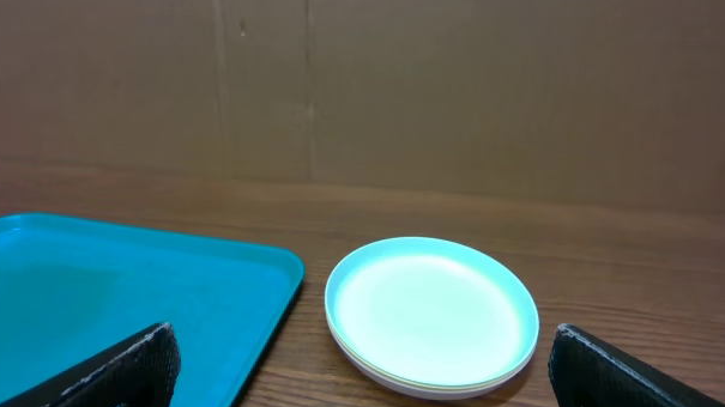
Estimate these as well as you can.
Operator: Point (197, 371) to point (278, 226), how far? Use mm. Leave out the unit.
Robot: 236
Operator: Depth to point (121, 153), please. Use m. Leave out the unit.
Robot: 0.682
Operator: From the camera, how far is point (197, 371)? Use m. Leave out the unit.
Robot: 0.300
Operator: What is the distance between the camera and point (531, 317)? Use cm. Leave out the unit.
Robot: 33.0
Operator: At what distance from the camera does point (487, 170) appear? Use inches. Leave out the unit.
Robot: 23.7
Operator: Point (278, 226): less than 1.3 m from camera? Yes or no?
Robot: yes
